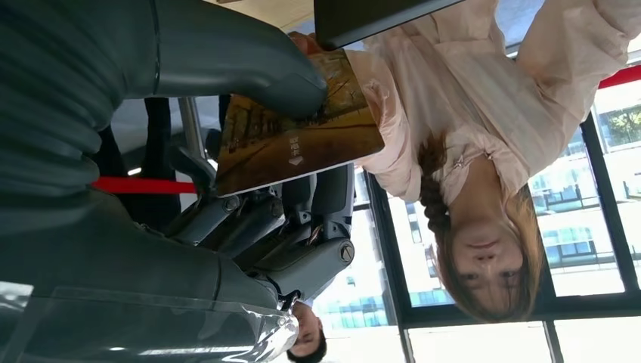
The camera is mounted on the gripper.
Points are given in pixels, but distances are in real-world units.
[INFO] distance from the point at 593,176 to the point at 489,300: 2.85 m
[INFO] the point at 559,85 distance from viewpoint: 0.61 m
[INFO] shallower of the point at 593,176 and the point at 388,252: the point at 593,176
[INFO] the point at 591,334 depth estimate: 2.72 m
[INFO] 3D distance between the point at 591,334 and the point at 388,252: 1.80 m
